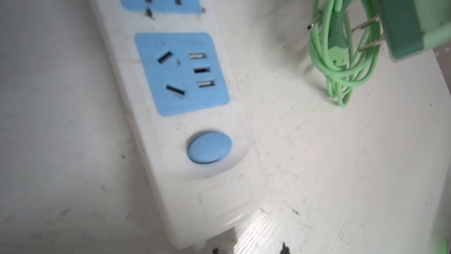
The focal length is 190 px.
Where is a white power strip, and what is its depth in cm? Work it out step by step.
Pixel: (188, 120)
Edge pixels: (129, 121), (237, 88)
Apparent size = sqrt((237 - 129)^2 + (121 - 88)^2) = 113 px
True size ≈ 5.0 cm
Depth = focal length * true size / apparent size = 190 * 5.0 / 113 = 8.4 cm
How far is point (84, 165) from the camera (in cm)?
8.5
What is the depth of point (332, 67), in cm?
13.1
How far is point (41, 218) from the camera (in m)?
0.077
